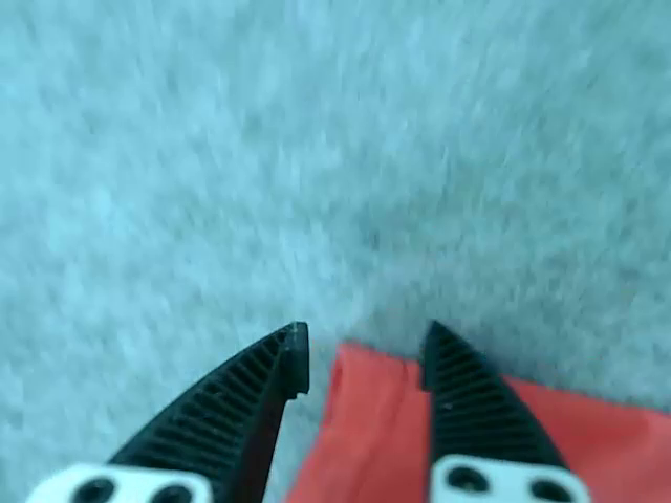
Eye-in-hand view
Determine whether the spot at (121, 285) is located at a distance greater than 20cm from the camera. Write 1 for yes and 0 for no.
0
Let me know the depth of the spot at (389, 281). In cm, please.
15.6cm.
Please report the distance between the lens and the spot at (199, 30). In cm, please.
13.6cm.
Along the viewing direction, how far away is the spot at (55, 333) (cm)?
15.5cm.
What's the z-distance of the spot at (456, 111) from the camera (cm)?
14.4cm.
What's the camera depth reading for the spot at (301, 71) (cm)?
14.0cm.
